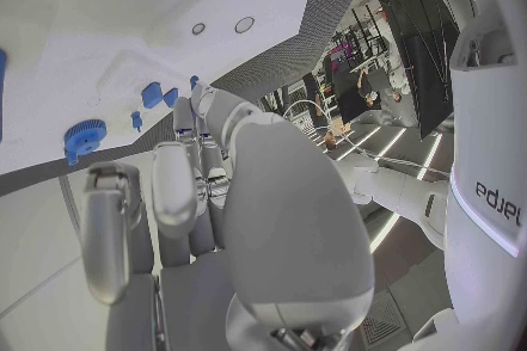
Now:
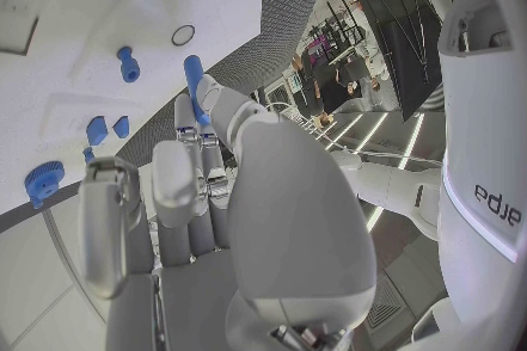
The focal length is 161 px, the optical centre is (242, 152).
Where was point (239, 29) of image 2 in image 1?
[284, 28]
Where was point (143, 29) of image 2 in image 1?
[219, 13]
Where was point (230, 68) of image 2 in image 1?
[265, 62]
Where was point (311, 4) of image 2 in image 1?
[344, 11]
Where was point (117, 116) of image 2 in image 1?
[169, 87]
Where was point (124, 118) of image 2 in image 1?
[175, 90]
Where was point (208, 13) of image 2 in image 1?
[266, 11]
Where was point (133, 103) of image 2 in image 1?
[186, 77]
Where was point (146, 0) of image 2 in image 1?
out of view
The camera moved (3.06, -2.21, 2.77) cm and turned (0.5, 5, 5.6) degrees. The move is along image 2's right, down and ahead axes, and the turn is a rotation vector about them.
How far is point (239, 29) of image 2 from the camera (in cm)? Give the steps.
Same point in image 1: (284, 28)
Lens distortion: too large to triangulate
Estimated depth ≈ 17.2 cm
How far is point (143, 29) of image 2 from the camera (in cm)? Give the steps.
Same point in image 1: (219, 13)
Lens distortion: too large to triangulate
Estimated depth ≈ 9.0 cm
